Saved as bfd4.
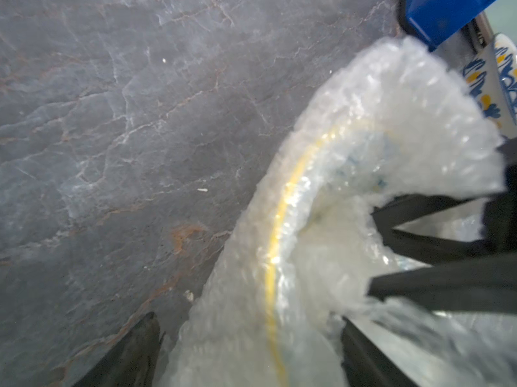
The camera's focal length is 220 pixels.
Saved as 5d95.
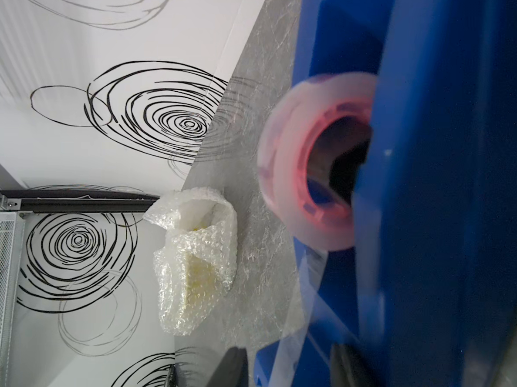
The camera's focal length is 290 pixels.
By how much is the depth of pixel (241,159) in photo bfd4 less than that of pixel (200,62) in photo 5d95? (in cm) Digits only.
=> 30.2
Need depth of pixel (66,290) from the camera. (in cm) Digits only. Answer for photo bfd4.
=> 8.4
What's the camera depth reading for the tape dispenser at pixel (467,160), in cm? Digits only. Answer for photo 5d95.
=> 5.8
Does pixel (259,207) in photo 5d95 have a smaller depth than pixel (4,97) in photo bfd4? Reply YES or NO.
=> NO
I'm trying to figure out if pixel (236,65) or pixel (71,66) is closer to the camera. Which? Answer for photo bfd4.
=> pixel (71,66)
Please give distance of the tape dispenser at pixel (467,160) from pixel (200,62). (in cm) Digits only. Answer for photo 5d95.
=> 43.4
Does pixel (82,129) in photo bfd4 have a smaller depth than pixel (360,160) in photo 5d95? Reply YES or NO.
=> NO
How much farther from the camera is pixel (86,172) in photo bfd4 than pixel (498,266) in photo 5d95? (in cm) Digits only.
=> 2.1
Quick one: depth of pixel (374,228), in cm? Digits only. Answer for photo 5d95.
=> 6.1
